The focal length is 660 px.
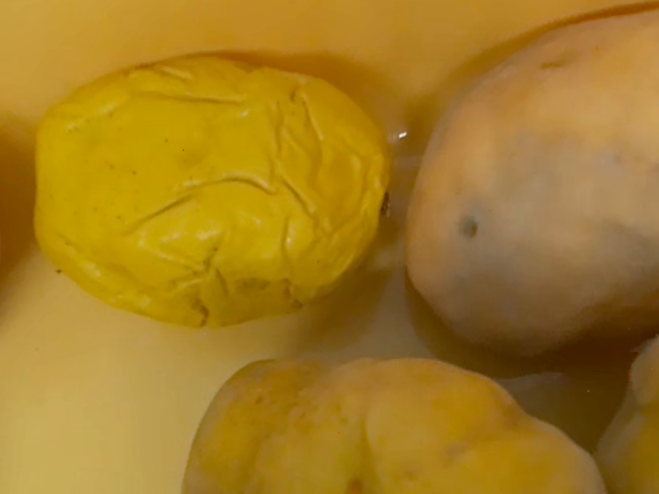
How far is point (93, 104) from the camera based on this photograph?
0.512 ft

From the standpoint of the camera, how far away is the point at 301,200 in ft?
0.49

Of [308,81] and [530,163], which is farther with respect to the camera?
[308,81]

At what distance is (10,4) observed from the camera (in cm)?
15.3

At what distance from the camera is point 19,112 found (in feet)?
0.59

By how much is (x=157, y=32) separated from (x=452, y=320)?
0.305 feet

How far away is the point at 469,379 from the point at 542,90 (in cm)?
5.8

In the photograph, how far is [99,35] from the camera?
161mm

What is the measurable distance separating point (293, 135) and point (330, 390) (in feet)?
0.19

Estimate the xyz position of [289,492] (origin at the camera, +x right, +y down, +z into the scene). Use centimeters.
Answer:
(-0.7, 4.1, 11.4)

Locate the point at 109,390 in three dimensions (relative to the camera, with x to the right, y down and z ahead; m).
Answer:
(-0.064, 0.040, 0.189)

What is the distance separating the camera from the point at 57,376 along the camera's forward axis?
7.59 inches

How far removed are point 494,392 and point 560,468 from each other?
0.02m

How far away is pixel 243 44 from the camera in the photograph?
0.537ft

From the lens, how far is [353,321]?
0.18 meters

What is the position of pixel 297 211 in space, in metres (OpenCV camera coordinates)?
(-0.007, -0.007, 0.149)

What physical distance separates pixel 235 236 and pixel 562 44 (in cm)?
7.9

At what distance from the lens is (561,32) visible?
14.9 cm

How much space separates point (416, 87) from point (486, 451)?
0.10m
